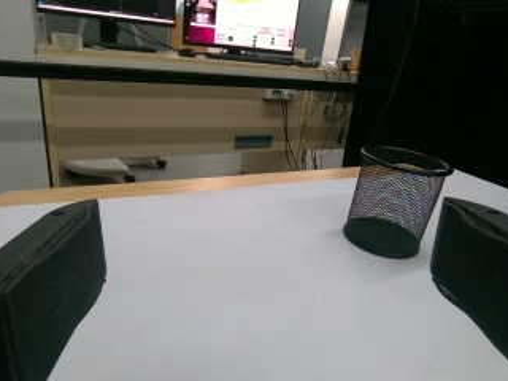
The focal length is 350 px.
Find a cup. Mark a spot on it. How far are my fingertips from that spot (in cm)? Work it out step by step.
Where the fingertips would meet: at (260, 213), depth ≈ 11.4 cm
Cup: at (402, 177), depth ≈ 32.6 cm
Forward = object depth − fingertip depth = 32.6 − 11.4 = 21.2 cm
Right of the fingertips ≈ 15.3 cm
Down from the fingertips ≈ -2.0 cm
Straight-line distance = √(forward² + right² + down²) = √(21.2² + 15.3² + (-2.0)²) = 26.2 cm
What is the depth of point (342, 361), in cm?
23.0
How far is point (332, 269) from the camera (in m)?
0.330
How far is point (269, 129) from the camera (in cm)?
171.6
